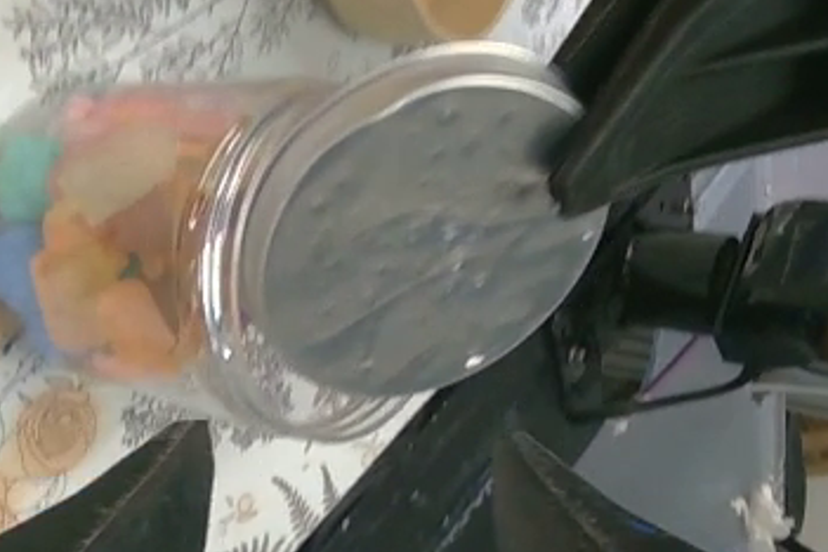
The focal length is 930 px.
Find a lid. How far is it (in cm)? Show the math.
Position in the image: (409, 244)
Opposite edges: (251, 308), (551, 158)
Apparent span = √((551 − 251)² + (308 − 158)²) = 335 px
Real span ≈ 7.0 cm
Distance from the camera = focal length × real span ÷ apparent span = 930 × 7.0 ÷ 335 = 19.4 cm
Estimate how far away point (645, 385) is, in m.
0.624
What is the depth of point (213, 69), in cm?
29.8
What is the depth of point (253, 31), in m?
0.309
